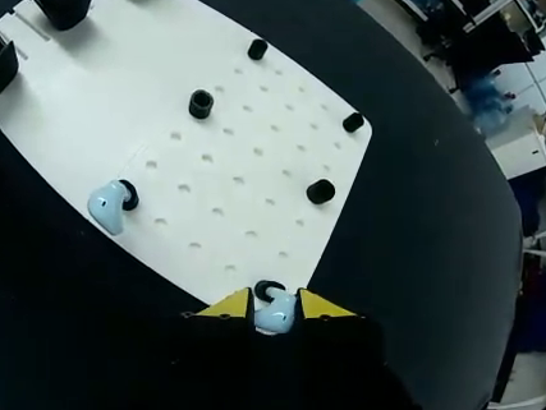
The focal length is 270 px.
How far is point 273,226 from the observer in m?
0.140

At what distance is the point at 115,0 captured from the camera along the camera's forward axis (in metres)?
0.127

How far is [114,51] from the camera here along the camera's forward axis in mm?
123

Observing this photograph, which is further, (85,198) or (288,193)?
(288,193)

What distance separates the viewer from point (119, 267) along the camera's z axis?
0.367 feet

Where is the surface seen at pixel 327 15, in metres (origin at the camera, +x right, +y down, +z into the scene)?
(0.056, -0.191, 0.220)

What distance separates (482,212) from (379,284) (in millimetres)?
205

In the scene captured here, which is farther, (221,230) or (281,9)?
(281,9)

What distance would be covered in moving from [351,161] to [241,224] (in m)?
0.085

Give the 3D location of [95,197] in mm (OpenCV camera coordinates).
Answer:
(-62, -2, 80)

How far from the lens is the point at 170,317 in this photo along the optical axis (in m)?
0.115

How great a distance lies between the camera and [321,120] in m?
0.168

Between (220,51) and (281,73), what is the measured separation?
0.044m

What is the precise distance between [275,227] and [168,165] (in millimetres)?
63

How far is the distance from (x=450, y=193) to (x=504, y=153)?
2.433 m

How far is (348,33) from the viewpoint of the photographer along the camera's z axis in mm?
224

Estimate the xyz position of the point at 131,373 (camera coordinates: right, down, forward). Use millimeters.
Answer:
(-70, 84, 100)

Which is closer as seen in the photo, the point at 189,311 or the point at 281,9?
the point at 189,311

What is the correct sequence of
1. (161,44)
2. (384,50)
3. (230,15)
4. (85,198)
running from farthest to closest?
(384,50), (230,15), (161,44), (85,198)

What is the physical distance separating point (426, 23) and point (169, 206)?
2993 mm

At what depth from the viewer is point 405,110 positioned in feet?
0.743

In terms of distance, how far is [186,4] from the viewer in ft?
0.486

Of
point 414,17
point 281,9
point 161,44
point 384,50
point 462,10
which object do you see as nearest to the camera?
point 161,44
